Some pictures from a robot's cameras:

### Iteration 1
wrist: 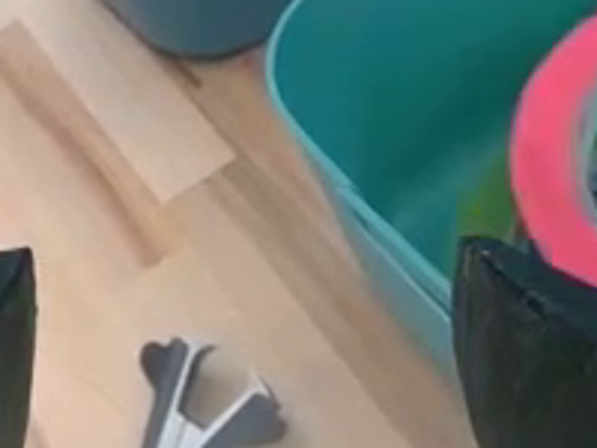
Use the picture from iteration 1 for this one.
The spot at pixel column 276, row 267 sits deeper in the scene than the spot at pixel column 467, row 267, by 301 millimeters.

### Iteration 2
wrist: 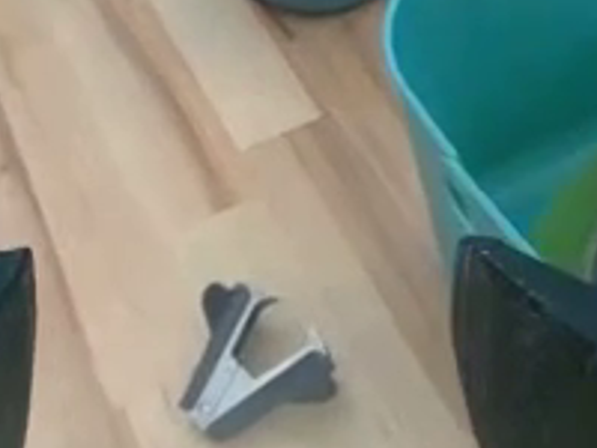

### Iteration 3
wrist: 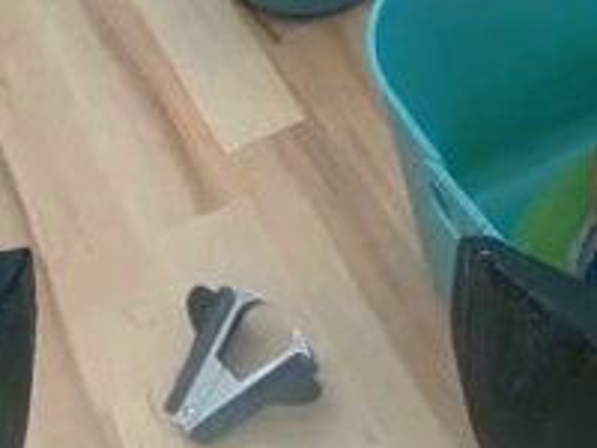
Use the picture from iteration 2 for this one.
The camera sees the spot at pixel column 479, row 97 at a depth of 377 millimeters.
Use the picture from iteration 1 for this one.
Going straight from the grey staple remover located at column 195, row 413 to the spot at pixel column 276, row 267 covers 70 millimeters.
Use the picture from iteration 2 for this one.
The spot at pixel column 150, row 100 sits 461 millimeters from the camera.
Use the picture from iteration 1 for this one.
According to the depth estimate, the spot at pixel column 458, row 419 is 361 millimeters from the camera.
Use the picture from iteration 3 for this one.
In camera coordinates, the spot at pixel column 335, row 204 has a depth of 416 millimeters.
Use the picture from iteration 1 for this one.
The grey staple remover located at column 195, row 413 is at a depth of 377 millimeters.
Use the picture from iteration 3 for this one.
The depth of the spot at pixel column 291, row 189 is 422 millimeters.
